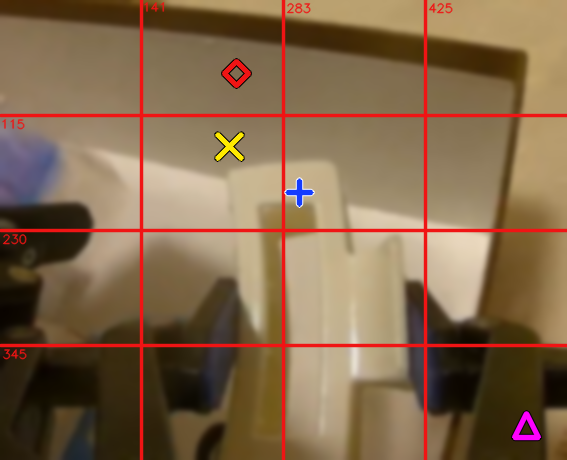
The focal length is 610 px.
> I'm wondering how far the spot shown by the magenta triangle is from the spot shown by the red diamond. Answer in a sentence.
The segment joining the spot shown by the red diamond and the spot shown by the magenta triangle has a length of 201 millimeters.
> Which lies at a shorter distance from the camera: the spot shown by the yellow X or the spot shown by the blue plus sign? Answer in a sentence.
In the depth comparison of the spot shown by the yellow X and the spot shown by the blue plus sign, the closer one is the spot shown by the blue plus sign.
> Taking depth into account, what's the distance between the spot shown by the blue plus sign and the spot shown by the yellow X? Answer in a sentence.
The distance of the spot shown by the blue plus sign from the spot shown by the yellow X is about 154 millimeters.
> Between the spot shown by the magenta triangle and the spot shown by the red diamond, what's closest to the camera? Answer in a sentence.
Comparing the spot shown by the magenta triangle with the spot shown by the red diamond, the nearer to the camera is the spot shown by the magenta triangle.
